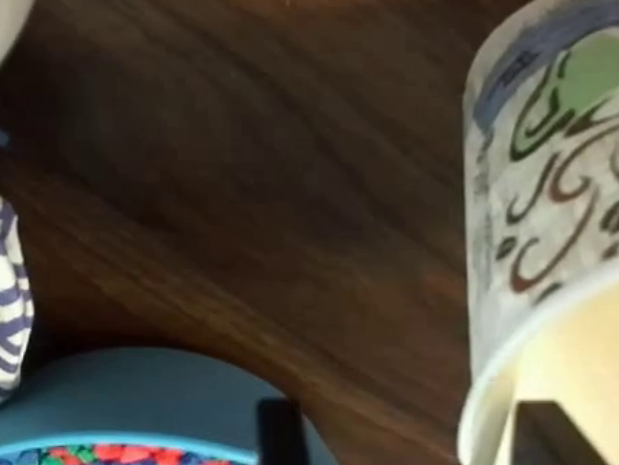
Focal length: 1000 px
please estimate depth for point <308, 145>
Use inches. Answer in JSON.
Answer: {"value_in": 11.3}
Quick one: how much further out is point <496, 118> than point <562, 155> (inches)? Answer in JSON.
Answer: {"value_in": 1.4}
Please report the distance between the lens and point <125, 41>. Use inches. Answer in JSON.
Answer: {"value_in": 10.5}
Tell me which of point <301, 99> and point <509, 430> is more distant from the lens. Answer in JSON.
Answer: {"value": "point <301, 99>"}
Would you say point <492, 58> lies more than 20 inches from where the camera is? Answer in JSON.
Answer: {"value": false}
